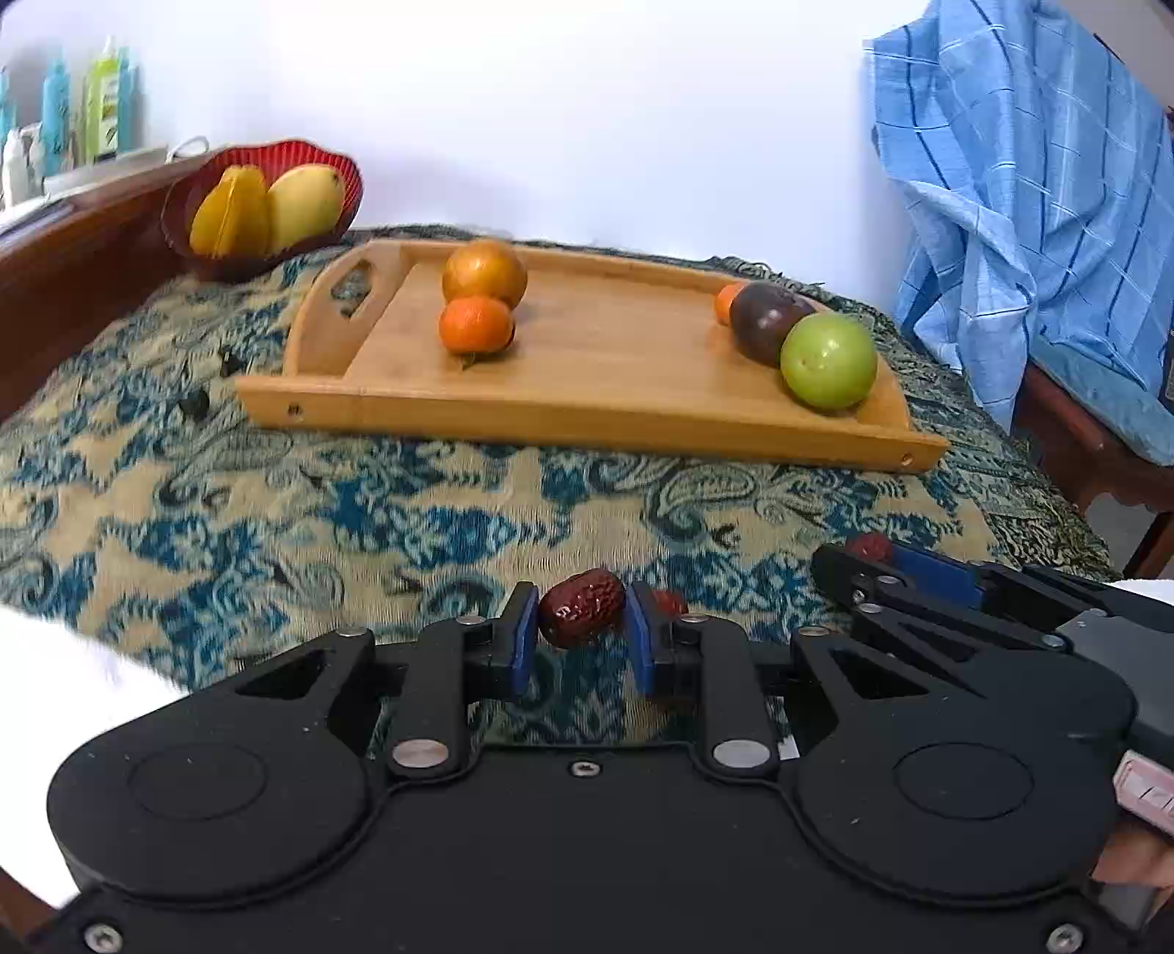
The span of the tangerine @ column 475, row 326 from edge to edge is 4.0 cm.
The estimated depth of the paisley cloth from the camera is 17.4 cm.
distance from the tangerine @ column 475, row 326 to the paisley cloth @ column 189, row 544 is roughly 17.4 cm
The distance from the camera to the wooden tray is 32.0 cm.
